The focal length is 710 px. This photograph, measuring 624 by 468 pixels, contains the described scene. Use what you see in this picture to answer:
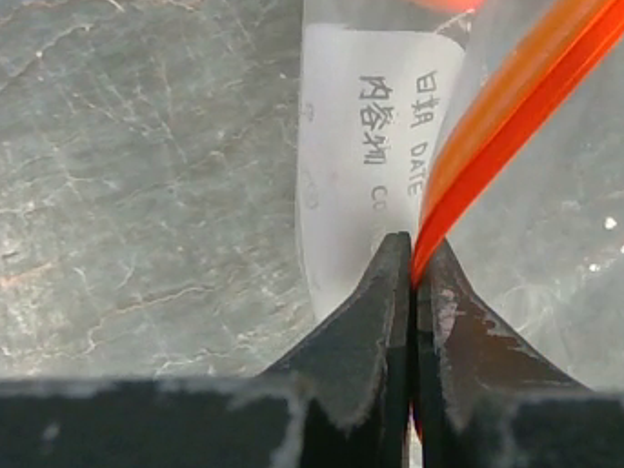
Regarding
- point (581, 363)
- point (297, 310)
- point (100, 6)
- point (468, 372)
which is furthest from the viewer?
point (581, 363)

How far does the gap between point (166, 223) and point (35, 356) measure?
7.8 cm

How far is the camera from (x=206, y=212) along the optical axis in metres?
0.34

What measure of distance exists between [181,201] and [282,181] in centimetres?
4.7

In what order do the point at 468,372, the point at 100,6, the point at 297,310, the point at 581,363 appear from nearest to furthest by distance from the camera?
the point at 468,372 → the point at 100,6 → the point at 297,310 → the point at 581,363

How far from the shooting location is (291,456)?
35mm

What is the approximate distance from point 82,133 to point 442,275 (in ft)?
0.80

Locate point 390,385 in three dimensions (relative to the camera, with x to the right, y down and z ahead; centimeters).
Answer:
(0.9, 1.6, 7.8)

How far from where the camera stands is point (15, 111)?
31.8 cm

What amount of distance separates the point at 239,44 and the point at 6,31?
9.6cm

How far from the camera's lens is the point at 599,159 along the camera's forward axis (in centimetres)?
37.4

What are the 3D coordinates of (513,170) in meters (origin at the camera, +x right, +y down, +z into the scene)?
(0.107, -0.033, 0.365)

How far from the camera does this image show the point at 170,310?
0.34m

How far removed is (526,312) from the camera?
37.8 cm

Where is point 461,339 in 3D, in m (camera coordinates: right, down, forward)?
(0.019, 0.013, 0.090)

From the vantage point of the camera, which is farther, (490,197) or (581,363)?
(581,363)

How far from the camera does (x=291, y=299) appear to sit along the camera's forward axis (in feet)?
1.16

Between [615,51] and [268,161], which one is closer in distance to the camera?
[268,161]

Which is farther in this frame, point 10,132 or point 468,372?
point 10,132

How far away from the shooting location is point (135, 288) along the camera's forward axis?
0.34 metres

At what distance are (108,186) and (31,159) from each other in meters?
0.03

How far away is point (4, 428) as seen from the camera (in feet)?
0.12

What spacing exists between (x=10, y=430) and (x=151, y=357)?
317 mm
